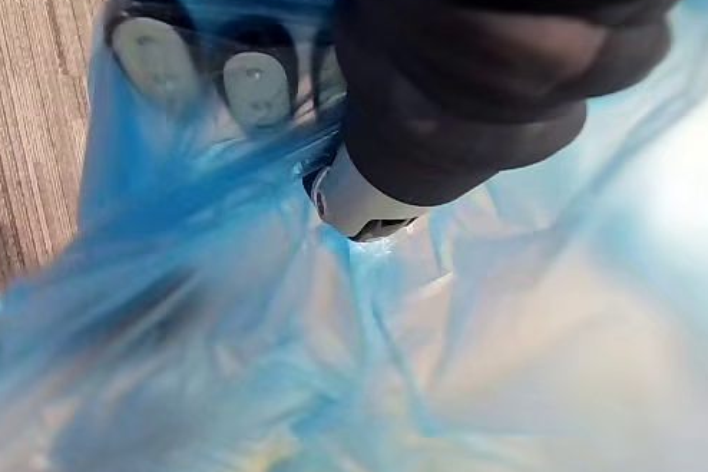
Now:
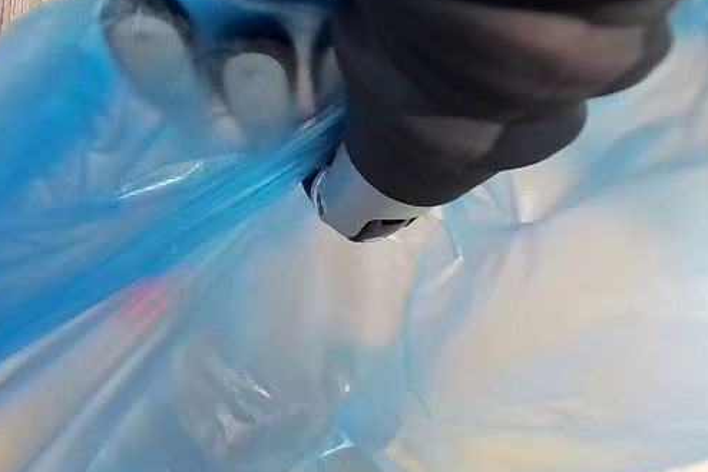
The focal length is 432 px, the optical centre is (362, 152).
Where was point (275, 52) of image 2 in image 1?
on the gripper
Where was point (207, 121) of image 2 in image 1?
moved
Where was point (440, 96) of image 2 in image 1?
on the gripper
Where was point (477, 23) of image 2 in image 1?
on the gripper
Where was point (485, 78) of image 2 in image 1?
on the gripper
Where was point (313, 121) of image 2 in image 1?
moved
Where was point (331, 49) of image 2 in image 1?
on the gripper
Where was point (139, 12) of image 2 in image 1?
moved
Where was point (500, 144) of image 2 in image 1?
on the gripper
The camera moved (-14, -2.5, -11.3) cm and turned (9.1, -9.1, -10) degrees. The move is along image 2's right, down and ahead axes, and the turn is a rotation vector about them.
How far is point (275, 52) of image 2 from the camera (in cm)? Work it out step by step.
Match in image 1: it moves with the camera, so can't triangulate
Depth by eye ≈ 10.7 cm
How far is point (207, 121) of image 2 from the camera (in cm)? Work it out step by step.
Match in image 1: it moved, so can't triangulate
Depth by eye ≈ 13.1 cm
